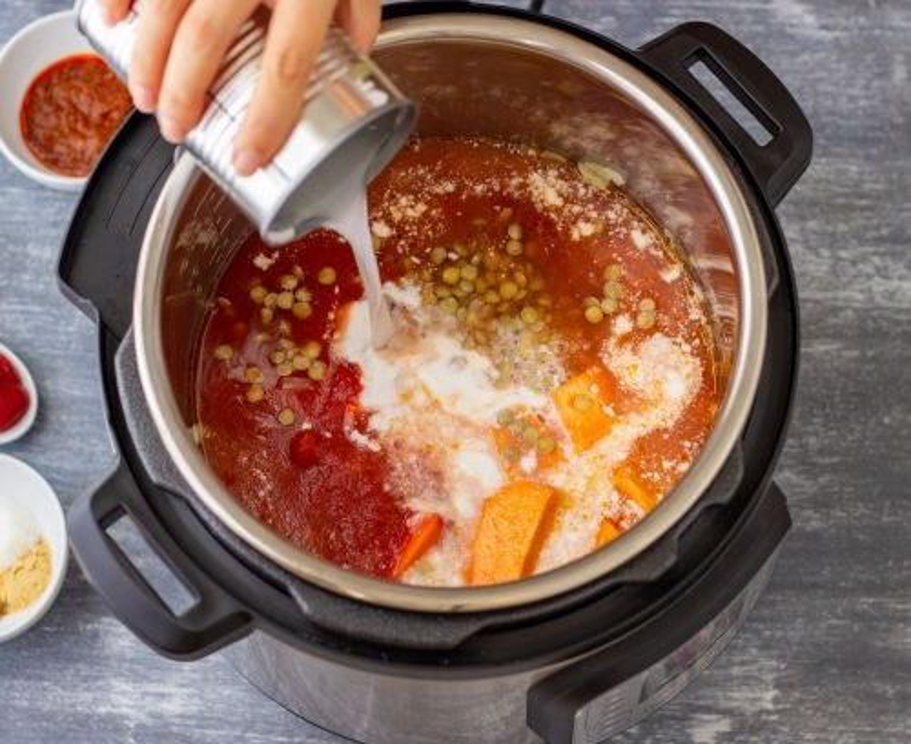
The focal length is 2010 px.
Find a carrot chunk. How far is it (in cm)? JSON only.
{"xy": [511, 533], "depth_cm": 79.6}
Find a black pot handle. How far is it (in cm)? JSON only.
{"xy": [135, 589], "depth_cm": 71.2}
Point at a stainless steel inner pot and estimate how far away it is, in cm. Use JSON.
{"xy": [505, 108], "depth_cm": 86.0}
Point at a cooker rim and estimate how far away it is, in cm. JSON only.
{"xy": [669, 504], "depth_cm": 71.6}
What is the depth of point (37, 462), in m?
0.919
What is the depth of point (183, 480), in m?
0.728
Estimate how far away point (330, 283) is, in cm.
85.8
